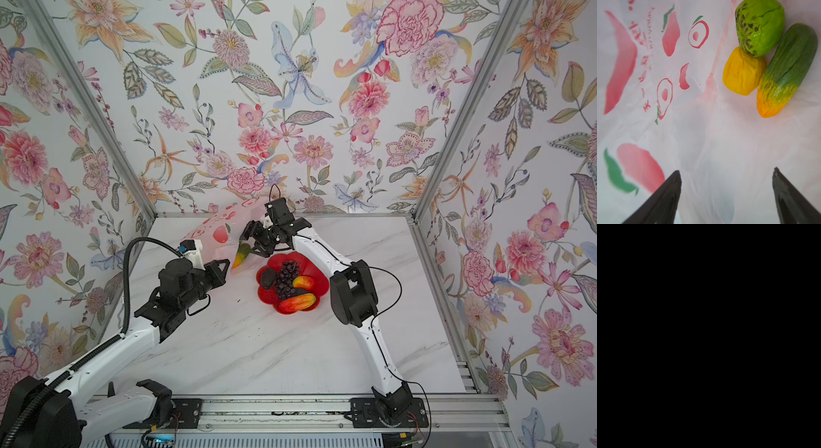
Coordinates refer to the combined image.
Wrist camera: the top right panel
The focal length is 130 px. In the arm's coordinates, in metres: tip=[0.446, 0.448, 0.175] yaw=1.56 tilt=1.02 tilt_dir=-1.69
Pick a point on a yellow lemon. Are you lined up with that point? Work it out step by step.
Yellow lemon: at (742, 71)
Spot straight below the gripper: (820, 121)
Error right in the image ~ -0.099 m
Error up in the image ~ 0.056 m
Image right, in the arm's axes = (cos(yaw), sin(yaw)) = (cos(1.56), sin(1.56)) = (0.011, 1.000)
Image up, in the arm's axes = (-sin(yaw), cos(yaw)) = (-1.000, 0.011)
Move = error right * image right + error up * image up = -0.099 * (0.011, 1.000) + 0.056 * (-1.000, 0.011) = (-0.057, -0.098) m
New position = tip + move = (0.446, 0.448) + (-0.057, -0.098) = (0.389, 0.350) m
Distance to move = sqrt((-0.057)**2 + (-0.098)**2) = 0.113 m
Lined up (within 0.02 m)? 0.113 >= 0.02, so no
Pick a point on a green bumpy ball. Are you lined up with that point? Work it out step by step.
Green bumpy ball: at (759, 27)
Spot straight below the gripper: (820, 121)
Error right in the image ~ -0.068 m
Error up in the image ~ 0.109 m
Image right, in the arm's axes = (cos(yaw), sin(yaw)) = (cos(1.56), sin(1.56)) = (0.011, 1.000)
Image up, in the arm's axes = (-sin(yaw), cos(yaw)) = (-1.000, 0.011)
Move = error right * image right + error up * image up = -0.068 * (0.011, 1.000) + 0.109 * (-1.000, 0.011) = (-0.110, -0.067) m
New position = tip + move = (0.446, 0.448) + (-0.110, -0.067) = (0.336, 0.381) m
Distance to move = sqrt((-0.110)**2 + (-0.067)**2) = 0.129 m
Lined up (within 0.02 m)? 0.129 >= 0.02, so no
